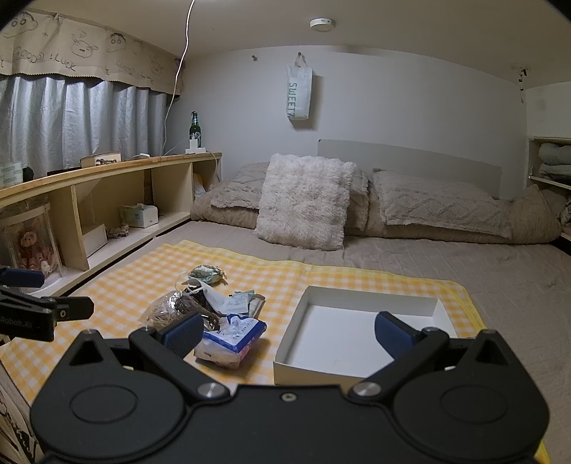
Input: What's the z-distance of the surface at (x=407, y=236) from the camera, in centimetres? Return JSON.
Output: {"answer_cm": 108}
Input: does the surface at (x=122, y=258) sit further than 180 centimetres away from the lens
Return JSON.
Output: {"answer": false}
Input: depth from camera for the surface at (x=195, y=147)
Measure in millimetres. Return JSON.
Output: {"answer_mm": 1255}
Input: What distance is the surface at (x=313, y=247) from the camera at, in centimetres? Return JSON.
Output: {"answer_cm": 97}
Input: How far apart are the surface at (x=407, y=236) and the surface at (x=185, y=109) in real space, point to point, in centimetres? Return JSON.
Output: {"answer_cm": 144}
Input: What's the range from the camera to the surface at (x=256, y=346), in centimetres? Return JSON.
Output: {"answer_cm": 48}
